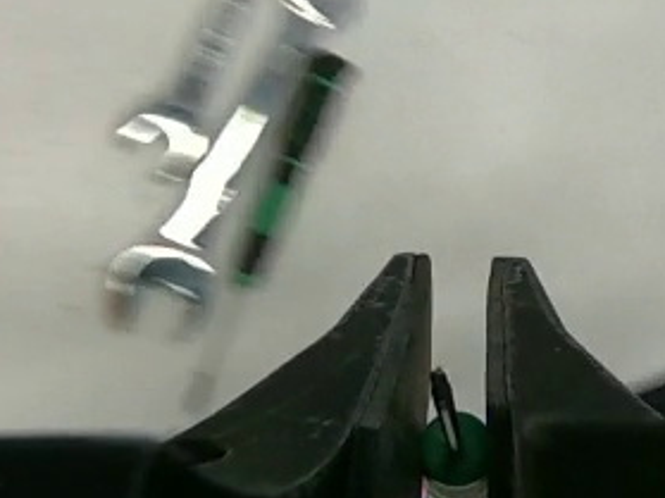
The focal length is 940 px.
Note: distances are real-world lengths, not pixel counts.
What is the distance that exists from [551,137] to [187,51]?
19.1 cm

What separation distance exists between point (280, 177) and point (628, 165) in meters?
0.21

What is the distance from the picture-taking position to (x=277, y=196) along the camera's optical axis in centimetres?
37.5

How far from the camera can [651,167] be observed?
494 mm

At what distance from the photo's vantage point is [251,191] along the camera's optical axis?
1.212 feet

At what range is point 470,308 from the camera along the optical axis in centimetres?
42.1

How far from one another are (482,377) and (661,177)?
170 millimetres

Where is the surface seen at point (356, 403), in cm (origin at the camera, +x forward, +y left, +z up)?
(9.0, -0.3, -1.4)

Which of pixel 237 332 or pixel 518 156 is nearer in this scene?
pixel 237 332

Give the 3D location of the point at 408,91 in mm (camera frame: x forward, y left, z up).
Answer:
(413, -34, 70)

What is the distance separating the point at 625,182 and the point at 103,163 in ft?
0.90

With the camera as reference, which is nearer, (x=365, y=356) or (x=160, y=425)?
(x=365, y=356)

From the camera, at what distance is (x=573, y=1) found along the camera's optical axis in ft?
1.55

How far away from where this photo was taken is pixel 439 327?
16.19 inches

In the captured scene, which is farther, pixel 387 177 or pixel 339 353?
pixel 387 177

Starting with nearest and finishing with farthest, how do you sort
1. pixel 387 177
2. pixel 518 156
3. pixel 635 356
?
pixel 387 177
pixel 518 156
pixel 635 356

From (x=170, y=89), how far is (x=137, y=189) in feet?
0.13

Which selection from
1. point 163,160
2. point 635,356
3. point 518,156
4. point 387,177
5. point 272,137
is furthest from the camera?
point 635,356

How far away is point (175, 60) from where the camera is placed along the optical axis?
35.8 centimetres

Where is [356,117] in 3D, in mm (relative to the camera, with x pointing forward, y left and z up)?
(397, -11, 56)

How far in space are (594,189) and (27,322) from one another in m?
0.28

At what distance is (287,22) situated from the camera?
1.257 feet

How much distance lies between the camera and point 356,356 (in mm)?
102
